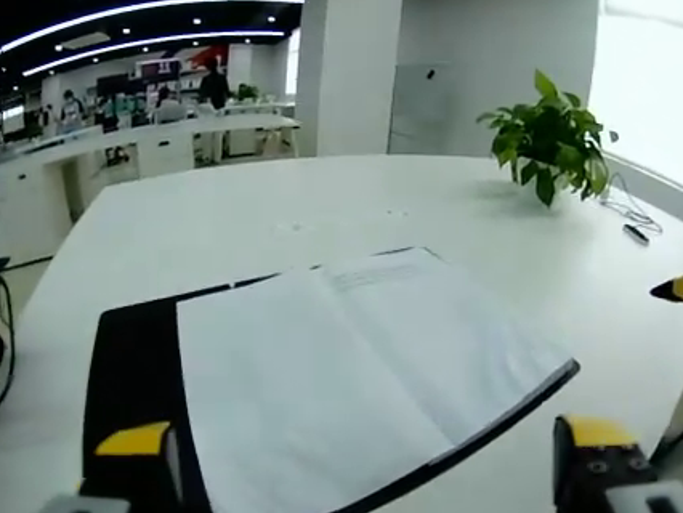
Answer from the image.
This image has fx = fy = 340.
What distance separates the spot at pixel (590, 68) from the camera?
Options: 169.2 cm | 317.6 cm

169.2 cm

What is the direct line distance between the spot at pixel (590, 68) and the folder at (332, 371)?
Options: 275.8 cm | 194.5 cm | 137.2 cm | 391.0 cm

275.8 cm

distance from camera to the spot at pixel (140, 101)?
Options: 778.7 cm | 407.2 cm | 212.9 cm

407.2 cm

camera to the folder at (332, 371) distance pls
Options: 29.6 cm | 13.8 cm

29.6 cm

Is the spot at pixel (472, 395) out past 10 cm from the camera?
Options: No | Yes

Yes

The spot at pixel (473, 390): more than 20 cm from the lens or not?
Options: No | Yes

Yes

